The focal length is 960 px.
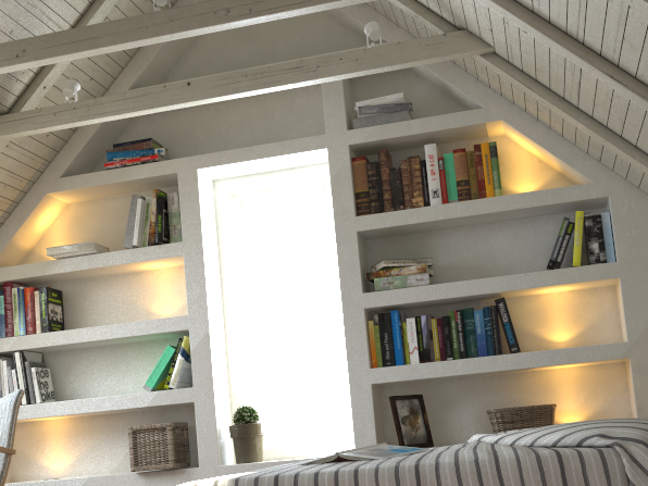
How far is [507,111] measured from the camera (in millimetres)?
4046

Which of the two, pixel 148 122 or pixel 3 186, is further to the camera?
pixel 148 122

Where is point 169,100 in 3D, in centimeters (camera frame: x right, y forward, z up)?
(-61, 382, 56)

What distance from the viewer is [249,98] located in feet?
14.9

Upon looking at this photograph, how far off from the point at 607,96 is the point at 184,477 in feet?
7.61

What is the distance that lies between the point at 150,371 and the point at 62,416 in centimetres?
46

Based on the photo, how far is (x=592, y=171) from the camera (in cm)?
392

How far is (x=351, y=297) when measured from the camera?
160 inches

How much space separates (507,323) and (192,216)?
1.46 m

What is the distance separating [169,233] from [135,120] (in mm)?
653

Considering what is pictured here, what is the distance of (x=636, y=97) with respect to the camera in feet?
9.41

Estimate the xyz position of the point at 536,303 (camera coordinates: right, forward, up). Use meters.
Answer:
(0.90, 4.07, -0.26)

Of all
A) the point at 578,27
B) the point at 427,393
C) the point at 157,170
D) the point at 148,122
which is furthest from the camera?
the point at 148,122

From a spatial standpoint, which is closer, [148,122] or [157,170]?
[157,170]

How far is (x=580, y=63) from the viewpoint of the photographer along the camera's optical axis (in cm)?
295

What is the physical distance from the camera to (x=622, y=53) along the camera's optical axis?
2.77 m

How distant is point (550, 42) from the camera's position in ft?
9.74

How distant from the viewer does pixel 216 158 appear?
431cm

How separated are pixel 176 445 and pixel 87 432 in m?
0.55

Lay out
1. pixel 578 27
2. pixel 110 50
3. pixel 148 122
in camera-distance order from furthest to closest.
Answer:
pixel 148 122 → pixel 110 50 → pixel 578 27

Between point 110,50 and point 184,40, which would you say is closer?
point 110,50

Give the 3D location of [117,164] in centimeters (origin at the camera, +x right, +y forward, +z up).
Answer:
(-94, 441, 35)

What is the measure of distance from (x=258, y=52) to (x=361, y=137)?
76 cm
